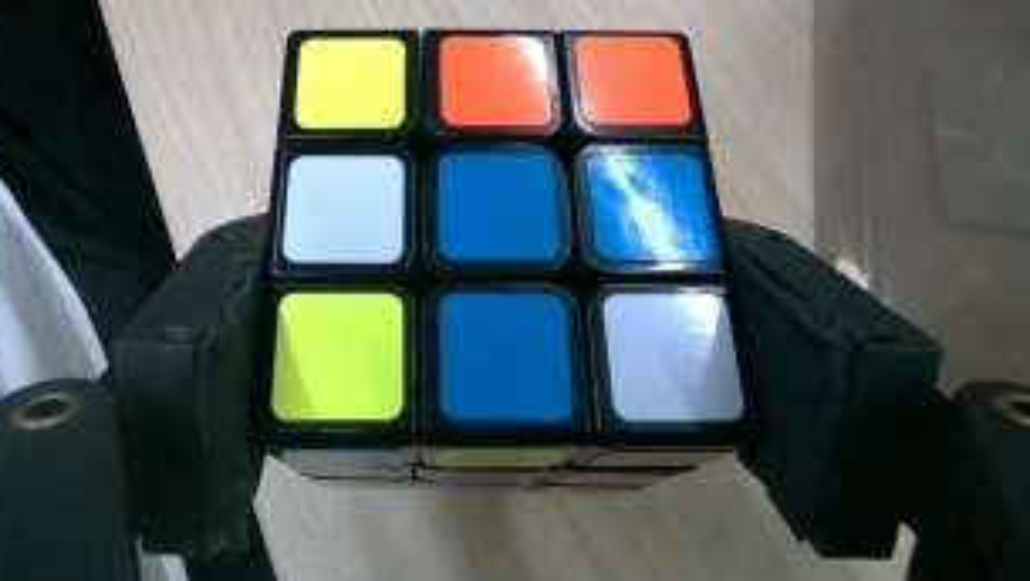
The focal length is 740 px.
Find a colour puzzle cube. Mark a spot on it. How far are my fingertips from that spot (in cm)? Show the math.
Where the fingertips would meet: at (478, 258), depth: about 11.2 cm
Colour puzzle cube: at (504, 349), depth: about 8.5 cm
Forward = object depth - fingertip depth = 8.5 - 11.2 = -2.7 cm
Right of the fingertips: about 0.1 cm
Down from the fingertips: about 0.9 cm
Distance = sqrt(forward^2 + right^2 + down^2) = sqrt((-2.7)^2 + 0.1^2 + 0.9^2) = 2.8 cm
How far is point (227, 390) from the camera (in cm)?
7.5
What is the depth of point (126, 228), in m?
0.279
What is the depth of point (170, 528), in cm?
7.1
